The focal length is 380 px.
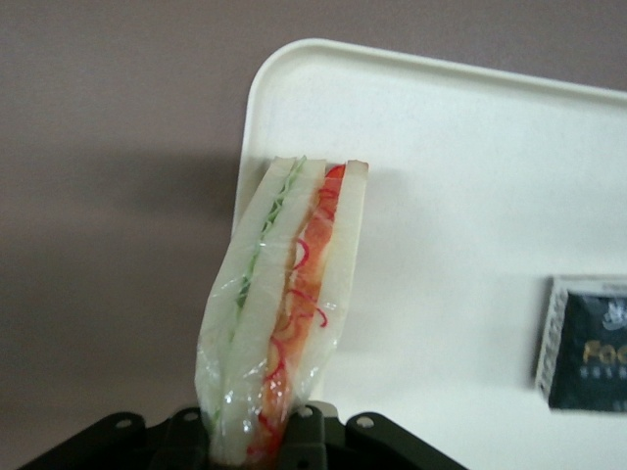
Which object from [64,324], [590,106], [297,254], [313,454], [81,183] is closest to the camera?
[313,454]

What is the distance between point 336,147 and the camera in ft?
0.692

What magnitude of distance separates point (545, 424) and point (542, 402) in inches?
0.63

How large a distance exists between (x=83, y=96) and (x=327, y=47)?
13.9cm

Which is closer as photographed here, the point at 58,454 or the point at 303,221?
the point at 58,454

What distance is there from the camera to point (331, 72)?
202mm

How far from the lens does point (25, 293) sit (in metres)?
0.243

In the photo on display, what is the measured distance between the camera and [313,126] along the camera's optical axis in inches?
8.23

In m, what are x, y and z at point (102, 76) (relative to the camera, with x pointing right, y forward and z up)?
(-0.118, 0.209, 0.090)

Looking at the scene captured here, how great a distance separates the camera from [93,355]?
0.251 meters

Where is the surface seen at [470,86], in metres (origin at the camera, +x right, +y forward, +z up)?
(0.082, 0.200, 0.081)

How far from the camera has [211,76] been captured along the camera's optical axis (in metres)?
0.205

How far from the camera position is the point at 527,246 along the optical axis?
0.712ft

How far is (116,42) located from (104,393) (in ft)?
0.726

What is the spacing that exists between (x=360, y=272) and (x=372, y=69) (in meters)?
0.113

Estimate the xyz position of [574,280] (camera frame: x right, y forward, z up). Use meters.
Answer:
(0.149, 0.218, -0.023)

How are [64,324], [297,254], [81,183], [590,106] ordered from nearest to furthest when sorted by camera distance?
[297,254], [590,106], [81,183], [64,324]

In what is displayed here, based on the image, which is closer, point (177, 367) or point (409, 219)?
point (409, 219)

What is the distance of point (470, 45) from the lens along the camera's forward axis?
7.66 inches

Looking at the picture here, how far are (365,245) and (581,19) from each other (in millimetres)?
157

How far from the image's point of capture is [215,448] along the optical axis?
0.101 meters

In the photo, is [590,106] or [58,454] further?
[590,106]

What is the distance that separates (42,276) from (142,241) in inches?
2.87
